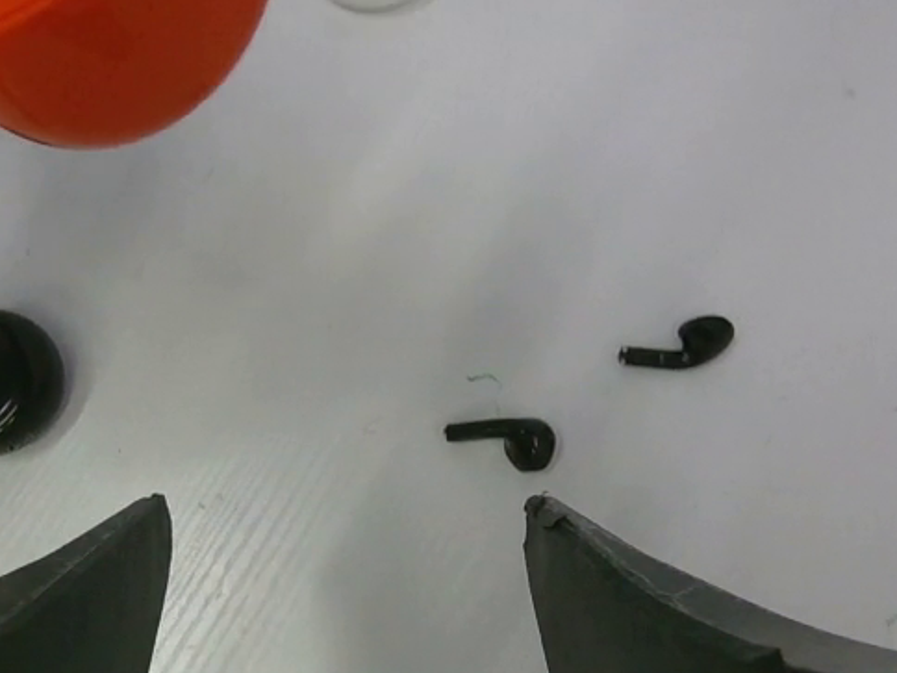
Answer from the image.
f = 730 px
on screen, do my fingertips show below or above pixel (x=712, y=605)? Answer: Above
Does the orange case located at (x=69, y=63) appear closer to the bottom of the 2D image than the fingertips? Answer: No
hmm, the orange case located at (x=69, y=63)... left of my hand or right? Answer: Left
